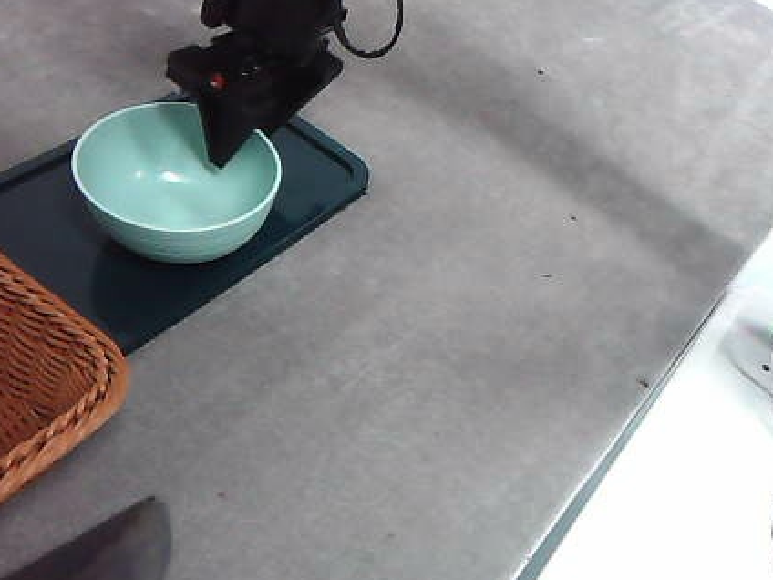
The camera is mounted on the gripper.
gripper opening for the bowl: 12 cm.
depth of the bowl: 56 cm.
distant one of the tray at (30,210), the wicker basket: The tray.
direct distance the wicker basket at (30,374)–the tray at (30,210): 16 cm.
